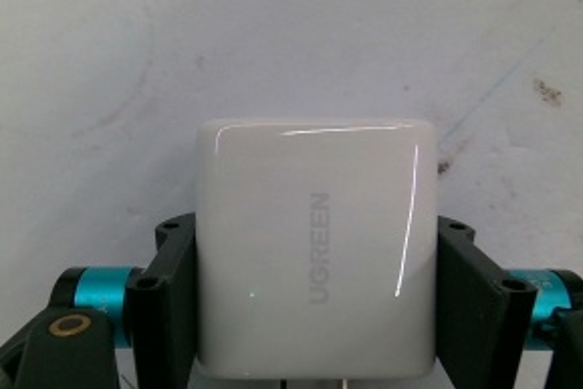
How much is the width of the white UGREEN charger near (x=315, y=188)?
4.0 cm, roughly.
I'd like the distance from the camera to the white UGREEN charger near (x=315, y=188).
7.2 cm or so.
